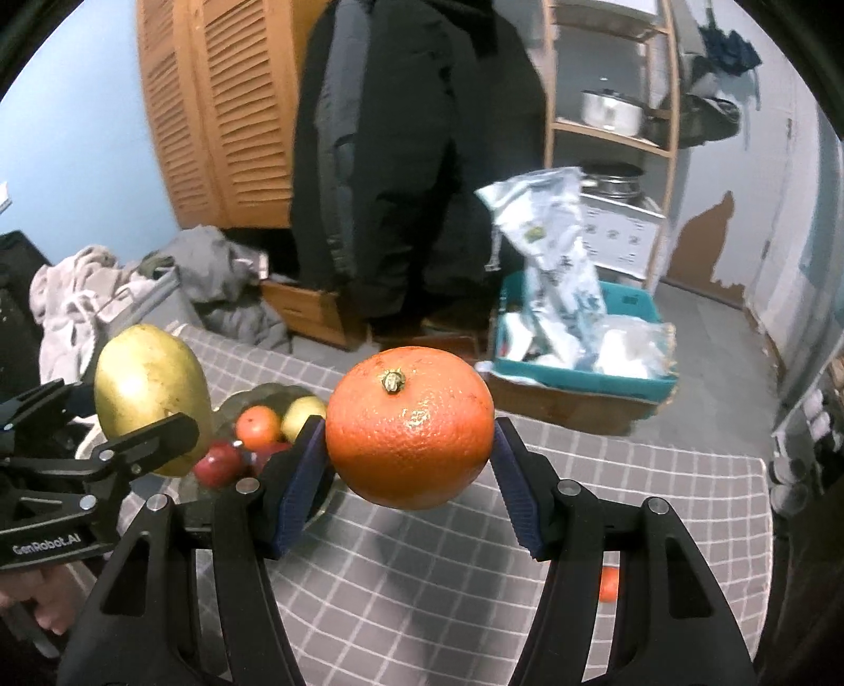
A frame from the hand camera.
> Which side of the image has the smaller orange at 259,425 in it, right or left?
left
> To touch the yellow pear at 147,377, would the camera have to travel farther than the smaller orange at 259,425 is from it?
no
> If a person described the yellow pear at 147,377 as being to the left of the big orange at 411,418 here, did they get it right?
yes
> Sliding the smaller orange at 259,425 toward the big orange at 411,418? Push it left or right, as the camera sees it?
right
